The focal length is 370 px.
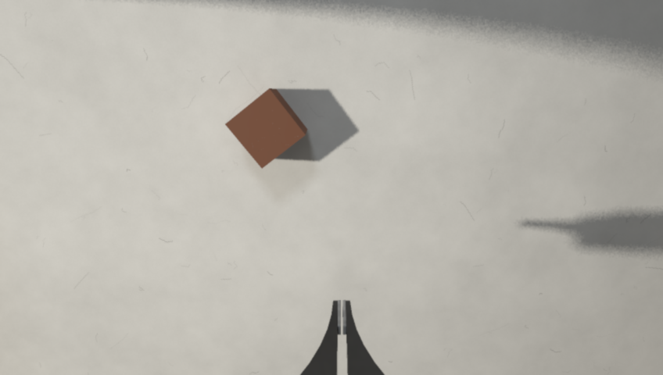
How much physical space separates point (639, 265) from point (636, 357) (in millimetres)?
97

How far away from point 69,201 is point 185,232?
0.094 m

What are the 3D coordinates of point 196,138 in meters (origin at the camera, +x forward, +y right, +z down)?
(0.287, -0.105, -0.038)

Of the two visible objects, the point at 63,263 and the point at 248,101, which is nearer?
the point at 248,101

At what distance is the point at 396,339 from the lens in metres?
0.337

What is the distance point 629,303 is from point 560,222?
0.109m

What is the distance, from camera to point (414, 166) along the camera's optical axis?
297 mm

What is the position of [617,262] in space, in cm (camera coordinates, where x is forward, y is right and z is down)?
(32.3, 24.9, 6.5)

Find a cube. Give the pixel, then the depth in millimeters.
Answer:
(266, 127), 248 millimeters

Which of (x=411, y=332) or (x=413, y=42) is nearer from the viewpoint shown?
(x=413, y=42)

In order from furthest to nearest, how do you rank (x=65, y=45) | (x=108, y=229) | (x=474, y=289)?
(x=474, y=289), (x=108, y=229), (x=65, y=45)

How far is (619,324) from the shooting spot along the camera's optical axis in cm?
33.9

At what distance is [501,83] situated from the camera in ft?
0.924

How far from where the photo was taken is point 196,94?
0.278 metres

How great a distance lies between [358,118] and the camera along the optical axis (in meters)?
0.286

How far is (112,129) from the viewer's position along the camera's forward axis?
283 mm

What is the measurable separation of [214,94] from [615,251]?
14.15 inches

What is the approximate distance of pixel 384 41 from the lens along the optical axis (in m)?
0.272
